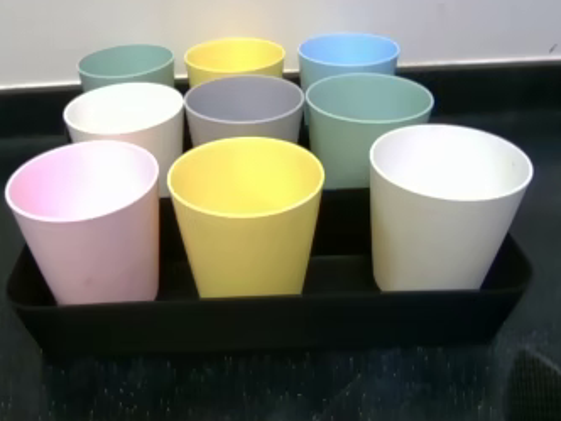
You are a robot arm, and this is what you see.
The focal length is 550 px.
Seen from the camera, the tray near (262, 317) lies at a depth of 27 cm.
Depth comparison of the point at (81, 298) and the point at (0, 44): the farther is the point at (0, 44).
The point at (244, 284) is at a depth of 27 cm.
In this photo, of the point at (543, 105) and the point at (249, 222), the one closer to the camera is the point at (249, 222).
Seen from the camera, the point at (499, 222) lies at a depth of 27 cm.
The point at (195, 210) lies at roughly 24 cm from the camera.
